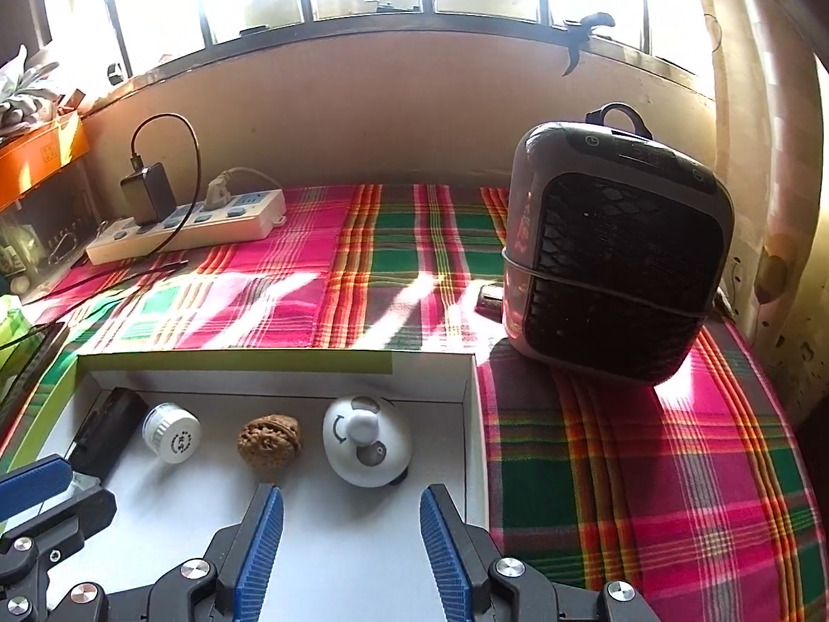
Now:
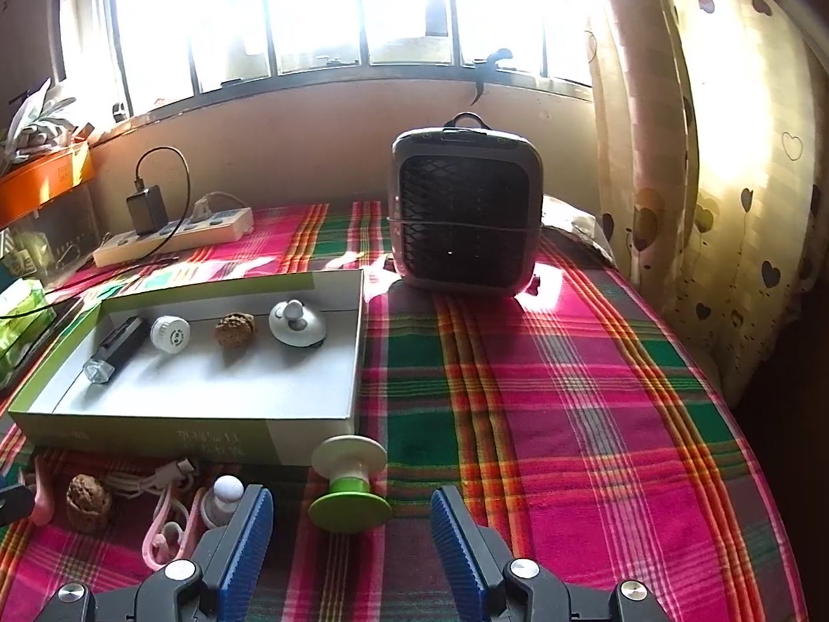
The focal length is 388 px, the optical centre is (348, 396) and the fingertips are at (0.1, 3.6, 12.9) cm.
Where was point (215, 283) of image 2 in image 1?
[237, 351]
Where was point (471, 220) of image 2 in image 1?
[634, 289]
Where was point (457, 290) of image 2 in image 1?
[586, 374]
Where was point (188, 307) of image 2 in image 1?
[199, 378]
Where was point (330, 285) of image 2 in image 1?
[417, 370]
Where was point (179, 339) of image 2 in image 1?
[185, 443]
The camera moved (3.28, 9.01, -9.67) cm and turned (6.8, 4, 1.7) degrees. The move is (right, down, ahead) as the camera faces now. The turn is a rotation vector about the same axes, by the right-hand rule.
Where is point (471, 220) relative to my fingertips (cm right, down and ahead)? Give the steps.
Same point in image 1: (634, 289)
Lens distortion: too large to triangulate
Depth by eye ≈ 24.6 cm
Right of the camera ≈ 8.8 cm
Down from the camera ≈ -12.6 cm
From the fingertips = (right, down, depth) - fingertips = (8.8, -12.6, 24.6) - (0.1, 3.6, 12.9) = (8.7, -16.2, 11.7) cm
Would closing now pinch that exact spot? no
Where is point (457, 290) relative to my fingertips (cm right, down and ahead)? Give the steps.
Same point in image 1: (586, 374)
Lens distortion: significant, but it mostly cancels in the depth
Without the rotation = (586, 374) rotated by (-6.8, -4, -1.7) degrees = (550, 414)
Parallax in y = 414 - 290 = 124 px
Pixels from centre = 414 - 396 = 18 px
Depth = (focal length × move down - pixels from centre × move ahead) / parallax = (388 × 9.01 - 18 × (-9.67)) / 124 = (3495.88 - (-174.06)) / 124 = 3669.94 / 124 = 29.6 cm
Right of the camera ≈ 8.9 cm
Down from the camera ≈ -8.5 cm
From the fingertips = (right, down, depth) - fingertips = (8.9, -8.5, 29.6) - (0.1, 3.6, 12.9) = (8.8, -12.1, 16.7) cm
Would closing now pinch that exact spot? no
